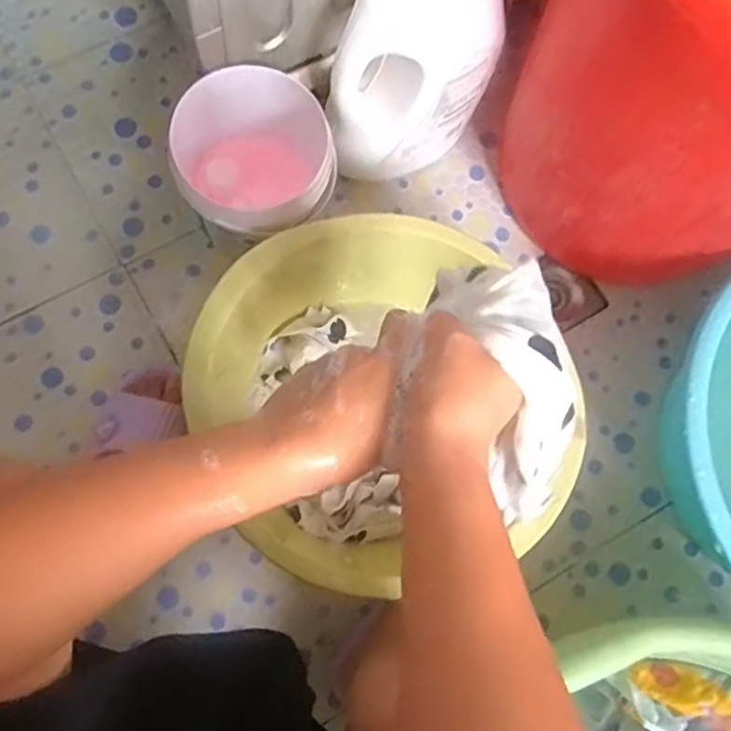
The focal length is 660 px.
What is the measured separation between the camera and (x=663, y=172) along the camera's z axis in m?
0.62

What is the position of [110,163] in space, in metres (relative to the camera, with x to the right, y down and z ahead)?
(-0.336, -0.265, 0.850)

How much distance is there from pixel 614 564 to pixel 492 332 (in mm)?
567

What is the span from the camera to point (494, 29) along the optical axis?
0.70 meters

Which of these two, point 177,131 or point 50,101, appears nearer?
point 177,131

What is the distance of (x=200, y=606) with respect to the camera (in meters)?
0.75

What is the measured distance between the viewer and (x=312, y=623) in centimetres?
76.4

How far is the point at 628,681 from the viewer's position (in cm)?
65.1

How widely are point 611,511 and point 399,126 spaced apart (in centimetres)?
53.0

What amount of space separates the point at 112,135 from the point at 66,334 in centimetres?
27.7

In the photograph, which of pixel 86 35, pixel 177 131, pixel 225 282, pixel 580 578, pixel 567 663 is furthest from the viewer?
pixel 86 35

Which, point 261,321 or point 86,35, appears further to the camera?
point 86,35

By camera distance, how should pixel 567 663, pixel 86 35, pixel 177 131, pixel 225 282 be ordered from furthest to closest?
pixel 86 35, pixel 177 131, pixel 225 282, pixel 567 663

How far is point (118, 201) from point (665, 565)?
82.8cm

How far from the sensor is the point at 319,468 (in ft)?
1.16

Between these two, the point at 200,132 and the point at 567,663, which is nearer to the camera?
the point at 567,663

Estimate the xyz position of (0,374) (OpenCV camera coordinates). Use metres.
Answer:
(-0.449, 0.011, 0.775)

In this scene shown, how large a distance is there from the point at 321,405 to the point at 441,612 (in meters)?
0.12

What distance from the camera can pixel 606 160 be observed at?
2.149 ft

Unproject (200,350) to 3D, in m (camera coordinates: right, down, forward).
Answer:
(-0.165, -0.015, 0.643)

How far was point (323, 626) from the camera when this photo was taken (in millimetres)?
766

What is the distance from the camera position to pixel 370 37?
2.256 ft

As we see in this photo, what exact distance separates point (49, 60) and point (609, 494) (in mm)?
927
